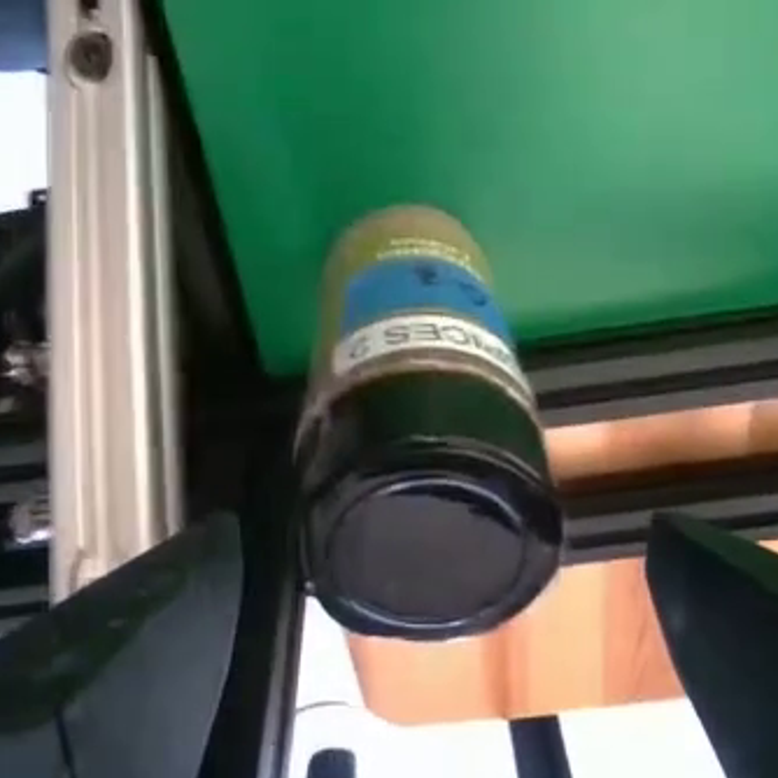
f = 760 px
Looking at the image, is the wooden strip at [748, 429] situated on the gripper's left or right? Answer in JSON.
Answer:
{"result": "right"}
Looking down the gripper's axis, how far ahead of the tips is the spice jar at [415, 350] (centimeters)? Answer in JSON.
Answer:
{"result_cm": 3.7}
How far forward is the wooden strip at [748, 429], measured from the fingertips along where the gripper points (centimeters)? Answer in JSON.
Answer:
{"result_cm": 12.1}
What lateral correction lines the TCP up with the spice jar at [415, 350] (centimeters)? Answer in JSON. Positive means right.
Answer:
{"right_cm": -0.5}
